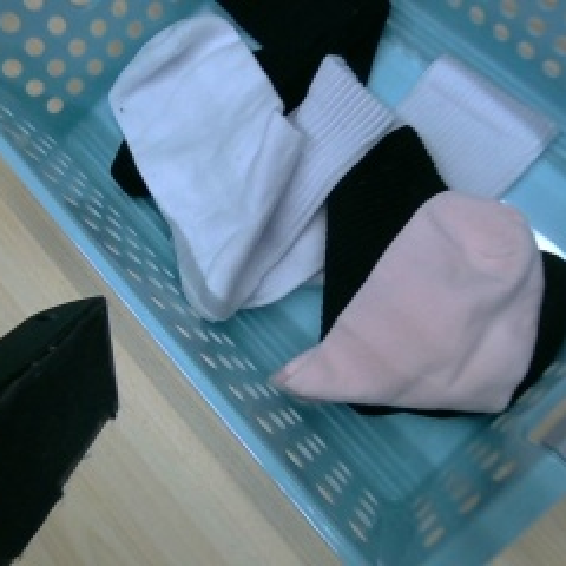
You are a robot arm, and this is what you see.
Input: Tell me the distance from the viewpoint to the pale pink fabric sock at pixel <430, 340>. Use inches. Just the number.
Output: 8
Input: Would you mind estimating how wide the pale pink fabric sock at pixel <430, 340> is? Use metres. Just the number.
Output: 0.10
